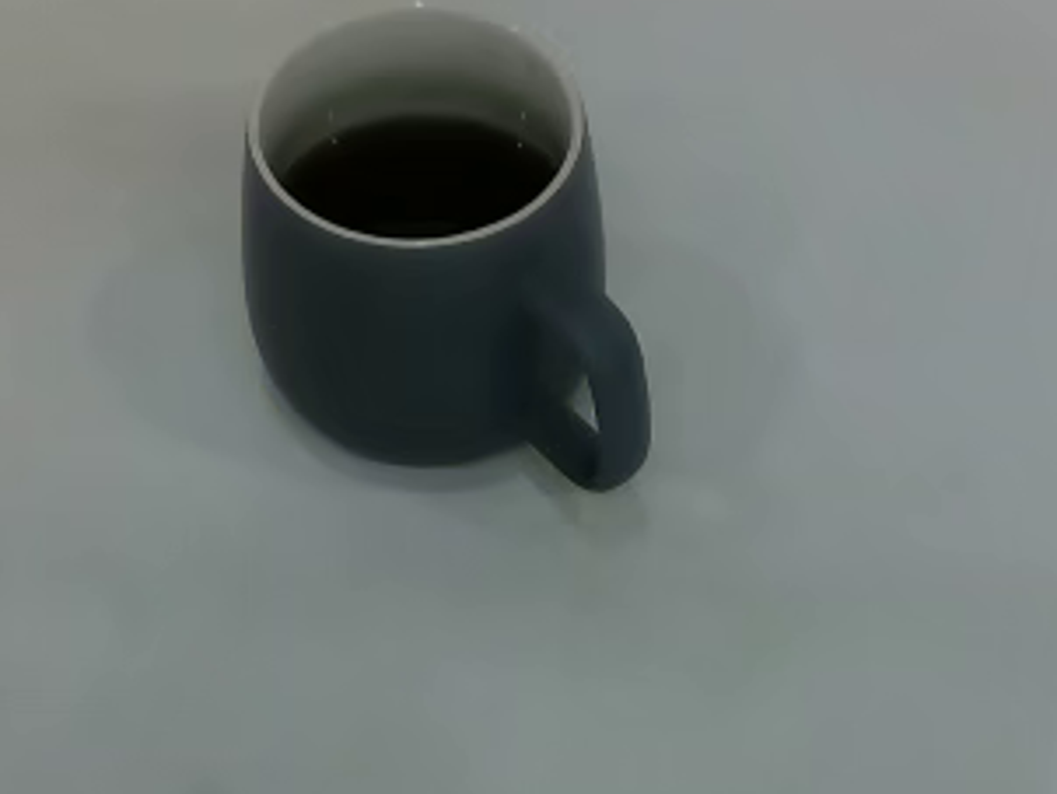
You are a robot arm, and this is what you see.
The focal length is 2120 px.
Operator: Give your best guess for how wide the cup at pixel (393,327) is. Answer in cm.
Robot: roughly 9.3 centimeters
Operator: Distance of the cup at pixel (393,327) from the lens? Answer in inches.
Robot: Close to 20.2 inches.
